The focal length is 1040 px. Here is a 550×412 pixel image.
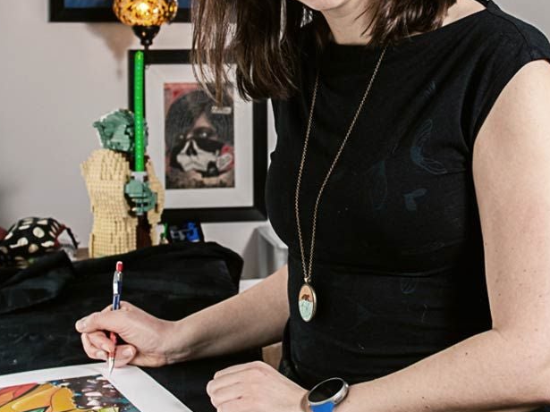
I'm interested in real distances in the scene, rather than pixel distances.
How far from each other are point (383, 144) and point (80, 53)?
1.65 metres

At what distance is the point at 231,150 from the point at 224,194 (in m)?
0.11

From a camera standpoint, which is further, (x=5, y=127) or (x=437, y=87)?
(x=5, y=127)

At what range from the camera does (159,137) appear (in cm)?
260

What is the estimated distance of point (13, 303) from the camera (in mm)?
1343

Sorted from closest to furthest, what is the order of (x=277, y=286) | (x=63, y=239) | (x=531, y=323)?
(x=531, y=323)
(x=277, y=286)
(x=63, y=239)

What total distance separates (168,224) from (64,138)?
411 mm

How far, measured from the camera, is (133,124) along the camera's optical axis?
1.99 metres

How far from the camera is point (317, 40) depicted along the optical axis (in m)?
1.20

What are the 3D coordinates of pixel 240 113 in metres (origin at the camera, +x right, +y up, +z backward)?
(-0.09, 0.24, -2.64)

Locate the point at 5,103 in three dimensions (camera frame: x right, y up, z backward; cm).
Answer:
(-67, 26, -255)

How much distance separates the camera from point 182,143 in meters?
2.61

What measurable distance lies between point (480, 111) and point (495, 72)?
38 millimetres

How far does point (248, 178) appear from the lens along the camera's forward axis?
8.70ft

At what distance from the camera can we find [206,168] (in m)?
2.63

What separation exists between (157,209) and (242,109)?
656mm

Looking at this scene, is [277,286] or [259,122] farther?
[259,122]

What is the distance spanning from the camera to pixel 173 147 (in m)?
2.61

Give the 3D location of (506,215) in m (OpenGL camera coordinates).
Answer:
(0.20, -0.01, -0.93)

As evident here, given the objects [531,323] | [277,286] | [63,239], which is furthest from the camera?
[63,239]

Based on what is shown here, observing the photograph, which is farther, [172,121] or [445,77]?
[172,121]

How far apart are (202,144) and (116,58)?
0.31m

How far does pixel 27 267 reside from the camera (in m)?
1.47
